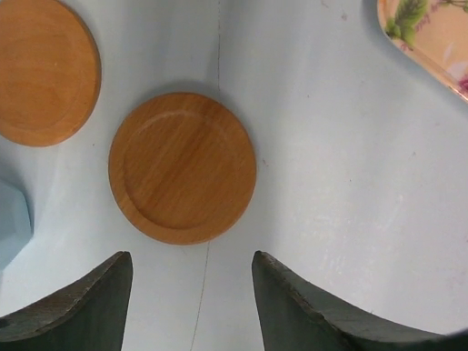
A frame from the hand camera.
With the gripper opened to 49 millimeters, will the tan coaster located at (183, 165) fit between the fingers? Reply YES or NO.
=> NO.
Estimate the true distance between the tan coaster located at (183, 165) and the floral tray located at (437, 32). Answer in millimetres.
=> approx 146 millimeters
